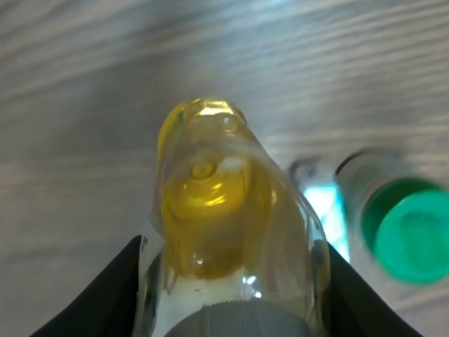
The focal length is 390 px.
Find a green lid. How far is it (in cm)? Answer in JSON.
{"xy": [417, 218], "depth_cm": 23.9}
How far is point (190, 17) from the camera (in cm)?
28.3
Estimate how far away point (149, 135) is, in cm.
30.1
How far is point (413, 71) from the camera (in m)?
0.304
